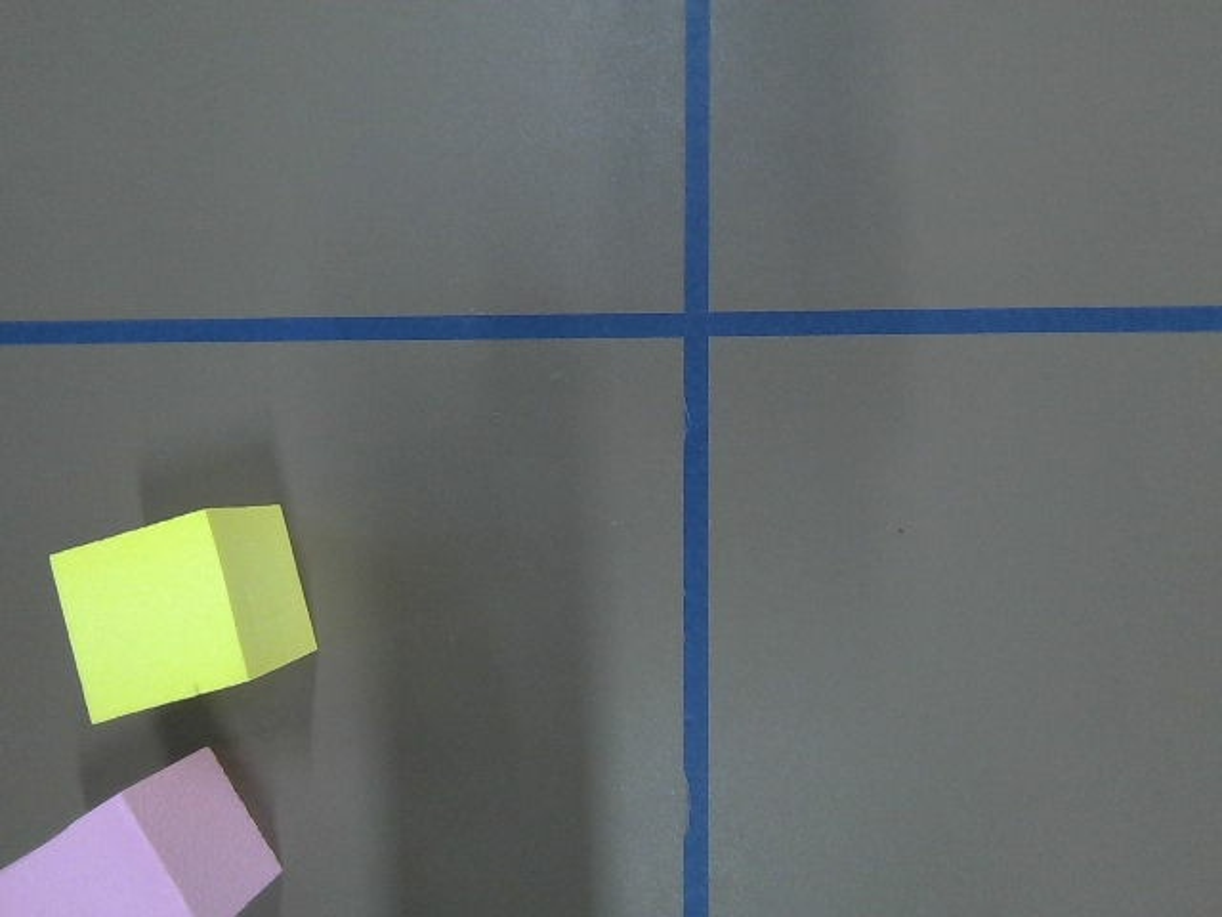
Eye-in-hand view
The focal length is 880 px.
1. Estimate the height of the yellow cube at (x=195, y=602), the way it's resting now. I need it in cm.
6.1 centimeters
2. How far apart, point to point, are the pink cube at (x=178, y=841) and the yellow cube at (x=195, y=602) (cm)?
9.0 centimeters
